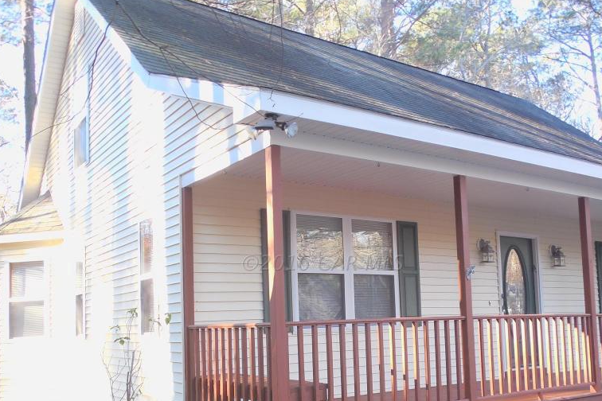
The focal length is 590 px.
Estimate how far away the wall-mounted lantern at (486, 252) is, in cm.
850.4
